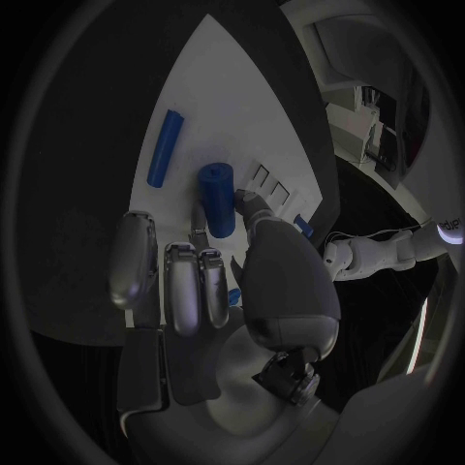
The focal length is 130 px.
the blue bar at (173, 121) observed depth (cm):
8
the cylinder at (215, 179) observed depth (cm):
11
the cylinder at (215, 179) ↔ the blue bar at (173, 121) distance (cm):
5
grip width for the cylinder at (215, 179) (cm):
3
